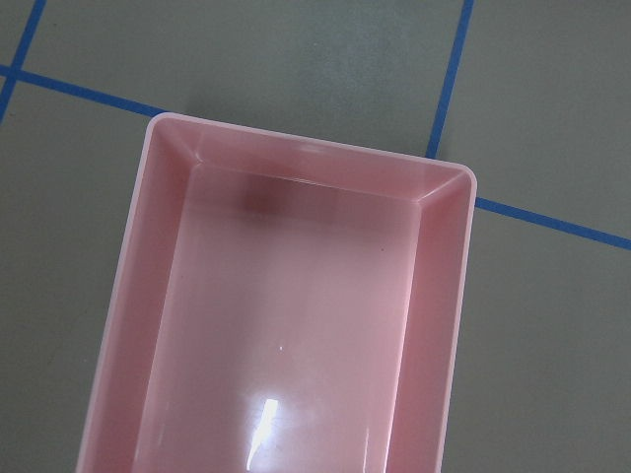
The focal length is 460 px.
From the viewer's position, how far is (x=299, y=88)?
0.444 m

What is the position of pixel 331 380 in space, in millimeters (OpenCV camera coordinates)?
(14, 133, 415)

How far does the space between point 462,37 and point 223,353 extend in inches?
15.23

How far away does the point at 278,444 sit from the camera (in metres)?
0.407

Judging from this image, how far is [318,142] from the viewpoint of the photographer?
0.338 m

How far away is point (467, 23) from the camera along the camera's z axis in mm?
461

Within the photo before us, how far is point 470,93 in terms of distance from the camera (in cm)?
45.4

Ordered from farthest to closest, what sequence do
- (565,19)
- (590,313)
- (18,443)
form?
(565,19), (590,313), (18,443)

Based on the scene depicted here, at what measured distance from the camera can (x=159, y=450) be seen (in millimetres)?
401

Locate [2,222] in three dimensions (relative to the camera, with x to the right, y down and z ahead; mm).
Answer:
(-287, -12, 415)

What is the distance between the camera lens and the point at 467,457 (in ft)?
1.374

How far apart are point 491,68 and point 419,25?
0.084 metres

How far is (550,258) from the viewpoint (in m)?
0.442

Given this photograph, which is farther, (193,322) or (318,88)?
(318,88)

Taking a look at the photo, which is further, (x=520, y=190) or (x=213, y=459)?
(x=520, y=190)

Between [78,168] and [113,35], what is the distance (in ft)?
0.436

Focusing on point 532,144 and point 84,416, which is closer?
point 84,416

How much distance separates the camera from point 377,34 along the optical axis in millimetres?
454

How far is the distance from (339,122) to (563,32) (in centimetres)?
25.3

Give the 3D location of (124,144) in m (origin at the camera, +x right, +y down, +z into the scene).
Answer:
(-0.180, -0.085, 0.428)

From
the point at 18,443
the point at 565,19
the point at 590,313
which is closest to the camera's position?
the point at 18,443

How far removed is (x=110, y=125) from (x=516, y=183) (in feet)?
1.290

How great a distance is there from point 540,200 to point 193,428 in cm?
39.0
